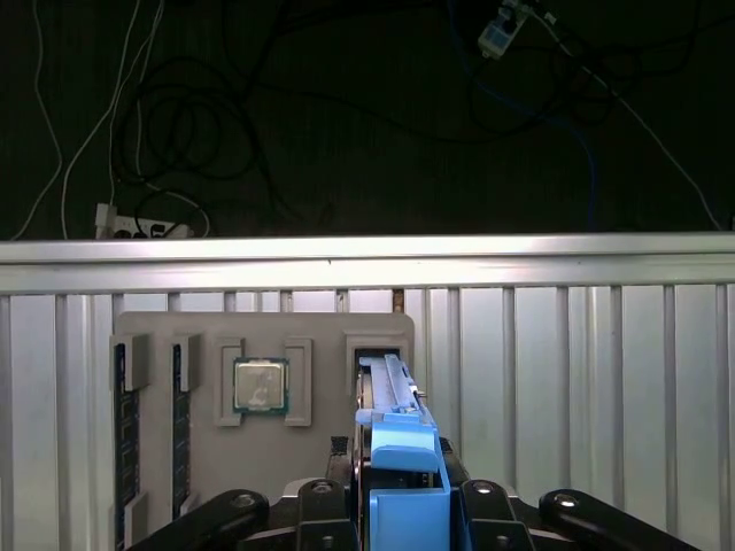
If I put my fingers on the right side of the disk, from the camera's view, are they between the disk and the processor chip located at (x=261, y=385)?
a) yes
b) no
b)
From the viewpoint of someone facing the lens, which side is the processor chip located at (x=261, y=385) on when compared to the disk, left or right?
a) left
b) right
b)
